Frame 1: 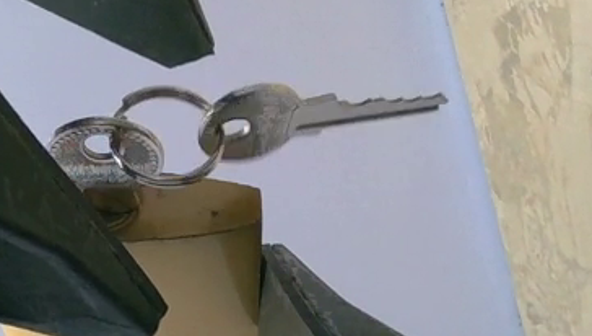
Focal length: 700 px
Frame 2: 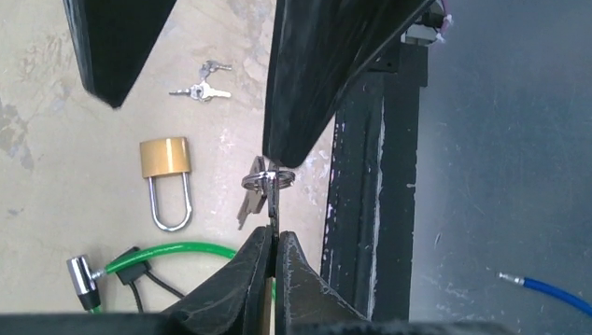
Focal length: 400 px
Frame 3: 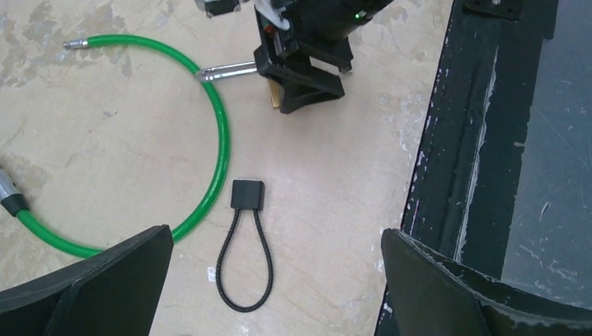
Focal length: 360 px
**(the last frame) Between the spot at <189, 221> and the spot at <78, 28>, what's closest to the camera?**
spot at <189, 221>

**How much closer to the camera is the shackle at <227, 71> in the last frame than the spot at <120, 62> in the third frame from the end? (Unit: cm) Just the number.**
23

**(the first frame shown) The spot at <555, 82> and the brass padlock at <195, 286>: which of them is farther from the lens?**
spot at <555, 82>

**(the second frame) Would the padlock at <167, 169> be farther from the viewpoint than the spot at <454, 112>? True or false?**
false

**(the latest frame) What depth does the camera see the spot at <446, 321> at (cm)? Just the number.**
9

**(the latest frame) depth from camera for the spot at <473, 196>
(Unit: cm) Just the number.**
39

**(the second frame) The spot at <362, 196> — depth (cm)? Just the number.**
51

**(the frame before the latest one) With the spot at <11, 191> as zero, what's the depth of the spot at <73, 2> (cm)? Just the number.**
-37

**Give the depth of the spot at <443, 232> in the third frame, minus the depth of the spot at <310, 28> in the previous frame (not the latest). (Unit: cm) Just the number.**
30

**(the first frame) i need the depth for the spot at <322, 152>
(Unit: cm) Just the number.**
74

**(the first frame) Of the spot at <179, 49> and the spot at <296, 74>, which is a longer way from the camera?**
spot at <296, 74>

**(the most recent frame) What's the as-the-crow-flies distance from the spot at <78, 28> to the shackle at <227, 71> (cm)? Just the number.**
21

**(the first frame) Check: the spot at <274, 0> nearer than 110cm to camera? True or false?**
true

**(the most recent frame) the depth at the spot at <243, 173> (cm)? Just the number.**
41

